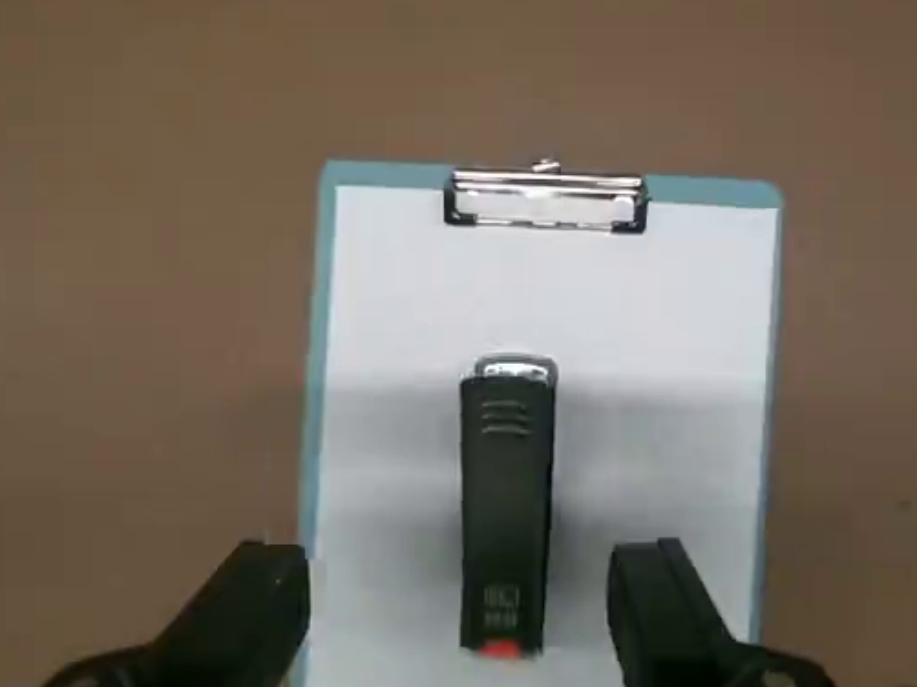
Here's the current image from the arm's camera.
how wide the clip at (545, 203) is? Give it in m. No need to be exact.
Approx. 0.03 m
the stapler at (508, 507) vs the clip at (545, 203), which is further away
The clip
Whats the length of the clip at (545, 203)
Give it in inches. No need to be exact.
Approx. 4 in
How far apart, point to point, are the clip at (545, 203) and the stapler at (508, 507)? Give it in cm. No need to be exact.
Approx. 14 cm
